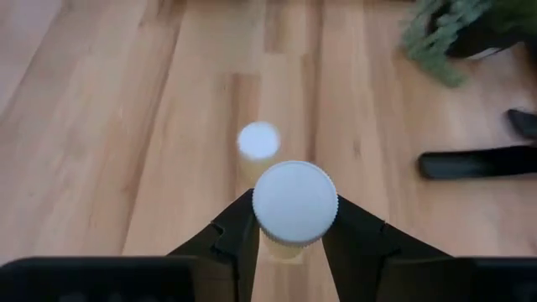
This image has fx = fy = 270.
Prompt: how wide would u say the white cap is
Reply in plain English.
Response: Close to 3 centimetres.

